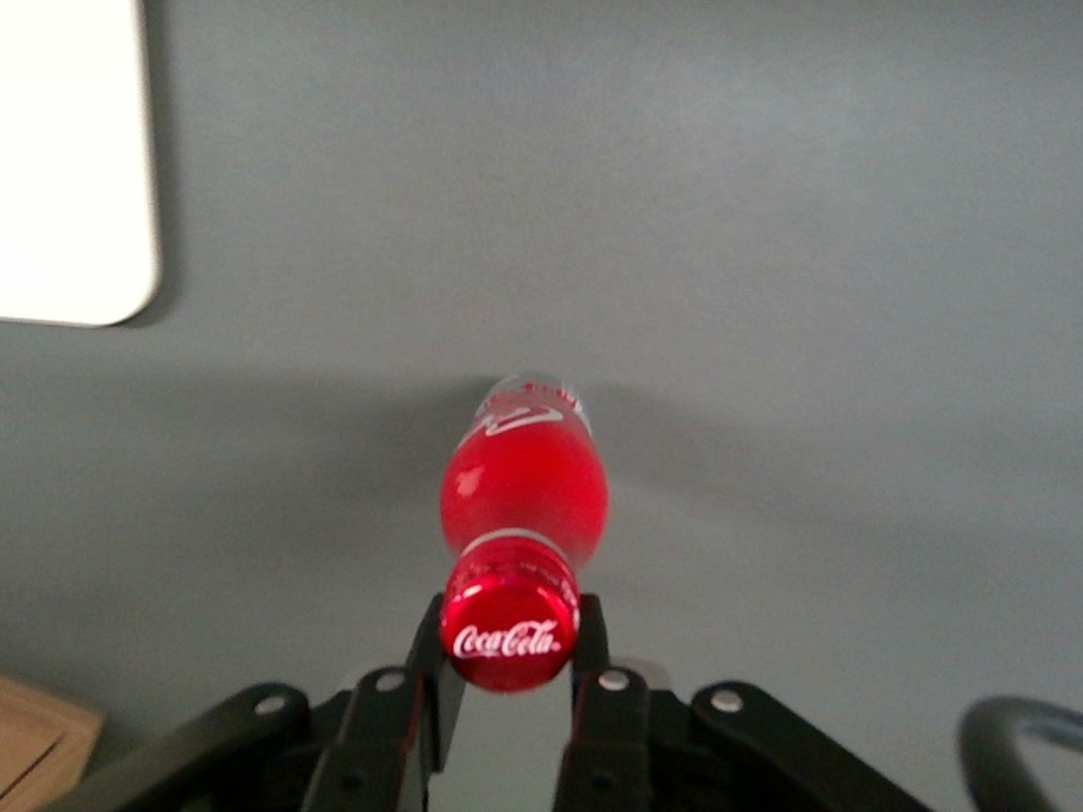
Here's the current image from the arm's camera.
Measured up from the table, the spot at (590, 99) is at zero millimetres.
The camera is three hundred forty-nine millimetres above the table.
